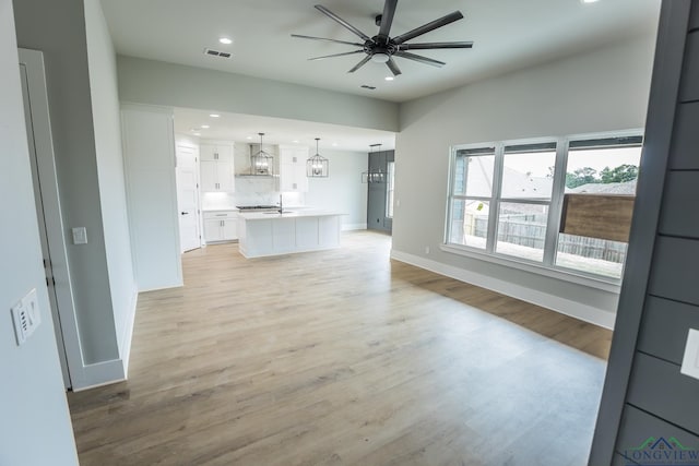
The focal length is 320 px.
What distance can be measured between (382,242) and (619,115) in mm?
5654

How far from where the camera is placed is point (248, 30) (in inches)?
129

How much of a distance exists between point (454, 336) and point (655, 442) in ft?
8.58

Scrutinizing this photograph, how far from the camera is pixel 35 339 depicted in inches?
38.9

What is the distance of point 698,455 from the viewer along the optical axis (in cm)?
74

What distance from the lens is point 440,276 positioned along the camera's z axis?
5.50 metres

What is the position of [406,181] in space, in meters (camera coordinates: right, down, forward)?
(1.12, -1.01, 6.26)

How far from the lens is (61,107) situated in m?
2.14

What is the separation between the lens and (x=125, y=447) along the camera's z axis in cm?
191

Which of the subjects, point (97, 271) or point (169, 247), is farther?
point (169, 247)

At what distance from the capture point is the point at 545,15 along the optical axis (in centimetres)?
288

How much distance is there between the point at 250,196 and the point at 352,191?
330 cm

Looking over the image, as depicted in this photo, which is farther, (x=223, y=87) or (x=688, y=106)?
(x=223, y=87)

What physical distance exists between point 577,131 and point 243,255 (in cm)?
604

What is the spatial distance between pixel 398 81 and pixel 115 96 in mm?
3705

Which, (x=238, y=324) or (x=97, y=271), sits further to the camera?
(x=238, y=324)

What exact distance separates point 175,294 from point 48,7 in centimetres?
340

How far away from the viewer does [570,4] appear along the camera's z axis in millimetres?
2689

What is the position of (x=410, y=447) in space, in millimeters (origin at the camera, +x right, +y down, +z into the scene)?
(369, 1310, 1944)

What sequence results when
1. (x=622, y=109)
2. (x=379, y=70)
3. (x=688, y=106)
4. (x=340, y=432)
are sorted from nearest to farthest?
(x=688, y=106)
(x=340, y=432)
(x=622, y=109)
(x=379, y=70)

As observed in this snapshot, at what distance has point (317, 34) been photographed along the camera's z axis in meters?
3.39

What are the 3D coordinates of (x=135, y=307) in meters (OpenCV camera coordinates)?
(-2.65, 0.92, 3.96)

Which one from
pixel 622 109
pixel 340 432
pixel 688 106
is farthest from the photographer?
pixel 622 109
